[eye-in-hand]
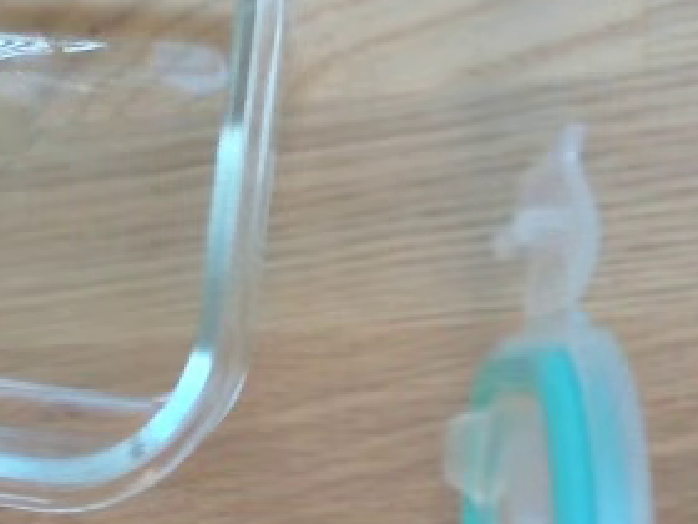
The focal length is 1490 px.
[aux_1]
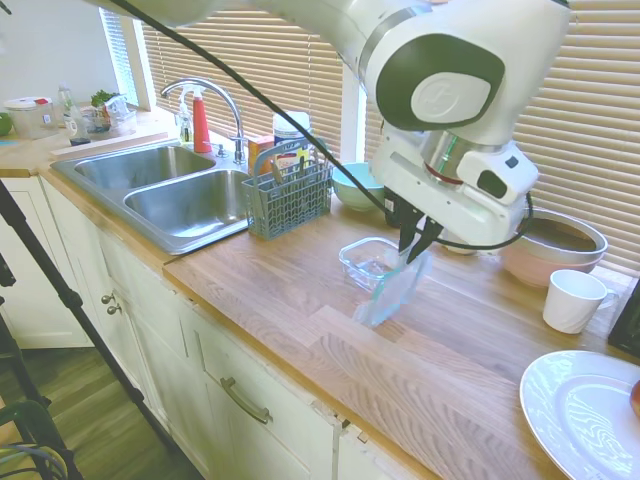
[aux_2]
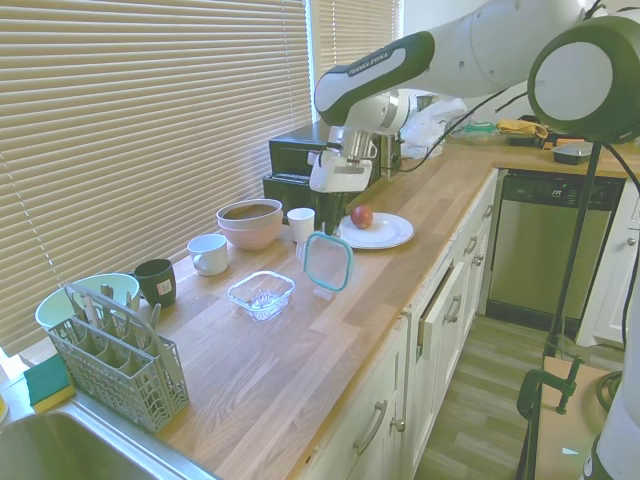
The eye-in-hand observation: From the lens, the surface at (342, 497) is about 12.3in away.
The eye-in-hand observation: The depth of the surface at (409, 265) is 12.5in.
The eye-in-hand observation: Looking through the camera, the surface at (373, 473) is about 12.3in away.
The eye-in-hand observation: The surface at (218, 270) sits 12.7in from the camera.
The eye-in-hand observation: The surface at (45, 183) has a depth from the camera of 13.4in.
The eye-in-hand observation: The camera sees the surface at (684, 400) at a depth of 11.8in.
